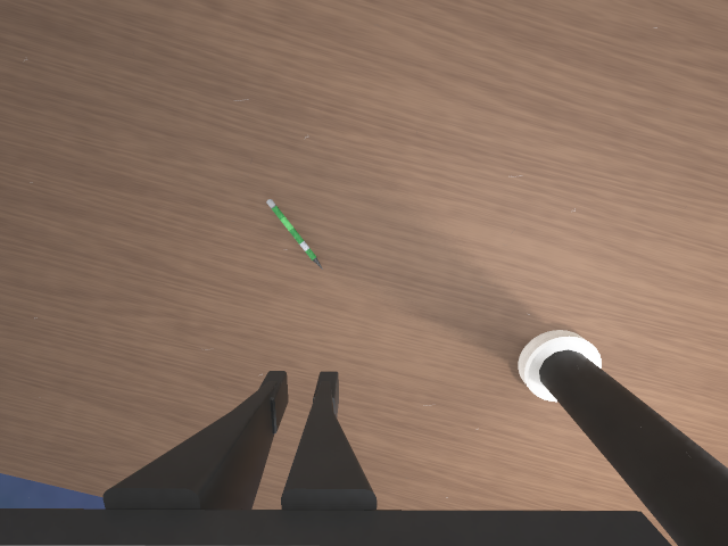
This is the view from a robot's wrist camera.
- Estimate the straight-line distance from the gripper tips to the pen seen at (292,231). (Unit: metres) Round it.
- About 0.26 metres straight-line.
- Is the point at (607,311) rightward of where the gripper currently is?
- yep
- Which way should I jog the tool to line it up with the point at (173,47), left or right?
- Going by the photo, left.
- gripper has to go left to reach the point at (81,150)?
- yep
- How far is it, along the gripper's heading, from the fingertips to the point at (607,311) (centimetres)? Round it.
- Close to 25 centimetres.
